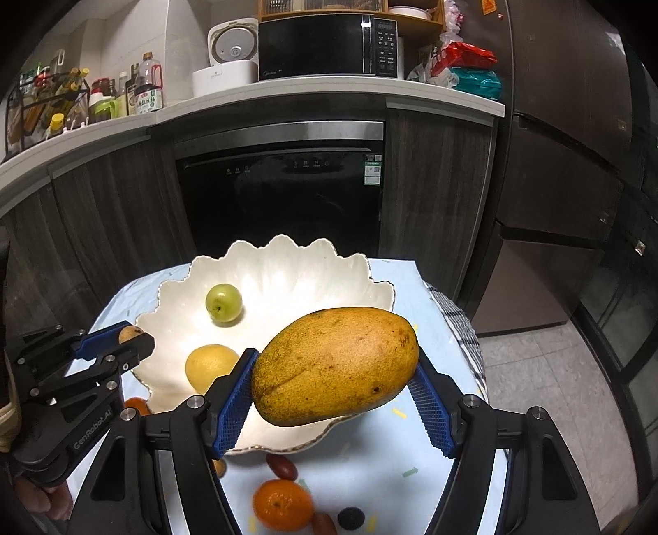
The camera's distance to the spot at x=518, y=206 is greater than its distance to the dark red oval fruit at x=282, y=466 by 39 cm.
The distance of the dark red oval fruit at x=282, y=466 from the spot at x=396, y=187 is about 67 cm.
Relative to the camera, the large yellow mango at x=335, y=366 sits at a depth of 9 cm.
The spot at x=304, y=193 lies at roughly 66 cm from the camera.
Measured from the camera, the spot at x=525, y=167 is 49 cm away.
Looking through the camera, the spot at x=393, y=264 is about 40 cm away.
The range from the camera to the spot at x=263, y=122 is 53 cm.
